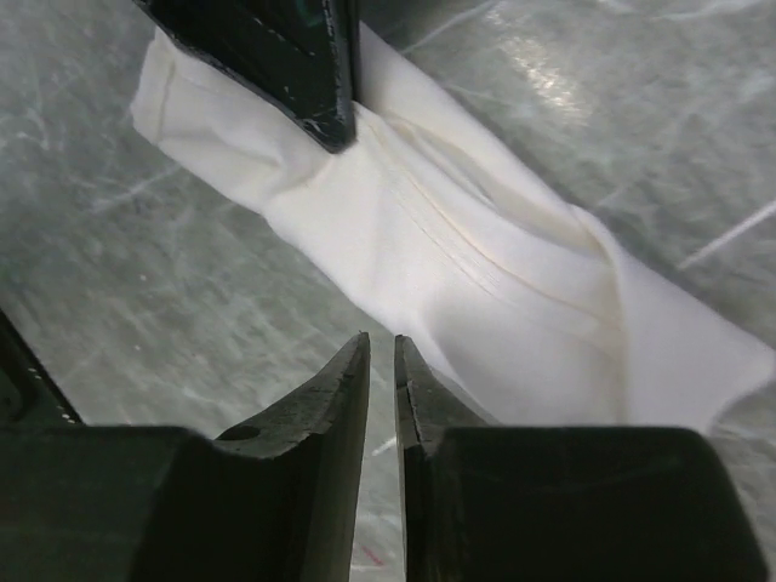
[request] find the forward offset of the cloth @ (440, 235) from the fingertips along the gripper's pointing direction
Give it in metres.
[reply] 0.053m along the approach axis.
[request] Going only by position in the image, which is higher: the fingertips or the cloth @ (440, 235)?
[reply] The cloth @ (440, 235) is higher in the image.
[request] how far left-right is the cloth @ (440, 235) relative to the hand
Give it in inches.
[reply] 0.9in right to line up with the cloth @ (440, 235).
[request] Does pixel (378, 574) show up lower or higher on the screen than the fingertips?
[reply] In the image, pixel (378, 574) appears lower than the fingertips.
